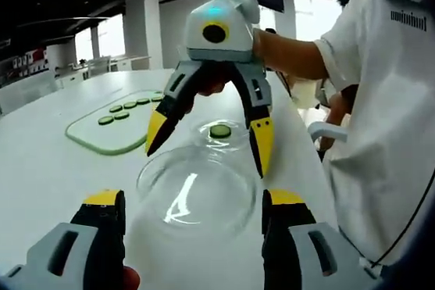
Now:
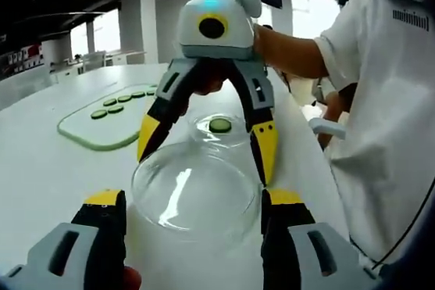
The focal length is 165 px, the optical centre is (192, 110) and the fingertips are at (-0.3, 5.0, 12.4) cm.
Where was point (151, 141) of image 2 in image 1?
[158, 135]
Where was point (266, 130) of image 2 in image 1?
[263, 125]
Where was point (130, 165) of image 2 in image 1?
[135, 167]
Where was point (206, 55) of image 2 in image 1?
[210, 58]
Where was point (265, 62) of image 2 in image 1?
[265, 65]
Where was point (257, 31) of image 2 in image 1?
[257, 36]
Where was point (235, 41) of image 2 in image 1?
[236, 45]
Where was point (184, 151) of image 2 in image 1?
[186, 155]
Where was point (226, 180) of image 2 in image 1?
[226, 183]
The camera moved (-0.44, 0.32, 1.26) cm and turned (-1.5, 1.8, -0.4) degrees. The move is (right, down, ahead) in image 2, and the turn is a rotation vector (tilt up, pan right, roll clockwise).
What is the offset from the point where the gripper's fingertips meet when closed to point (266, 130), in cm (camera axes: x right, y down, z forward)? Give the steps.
In image 1: (263, 125)
Lens distortion: too large to triangulate
Depth by eye ≈ 13.3 cm
Right of the camera ≈ 6.4 cm
Down from the camera ≈ 1.7 cm
From the fingertips = (right, down, depth) - fingertips = (6.4, 1.7, 13.3) - (-0.3, 5.0, 12.4) = (6.7, -3.3, 0.9) cm
Between the fingers? no
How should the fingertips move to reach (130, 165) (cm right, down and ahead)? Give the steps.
In image 1: (135, 167)
Lens distortion: small
Without the rotation = (135, 167) rotated by (1.5, -1.8, 0.4) degrees = (129, 162)
Shift in y = 162 - 165 = -3 px, too small to triangulate
Depth by eye ≈ 16.6 cm
Right of the camera ≈ -6.9 cm
Down from the camera ≈ 6.0 cm
From the fingertips = (right, down, depth) - fingertips = (-6.9, 6.0, 16.6) - (-0.3, 5.0, 12.4) = (-6.6, 1.0, 4.2) cm
Between the fingers? no
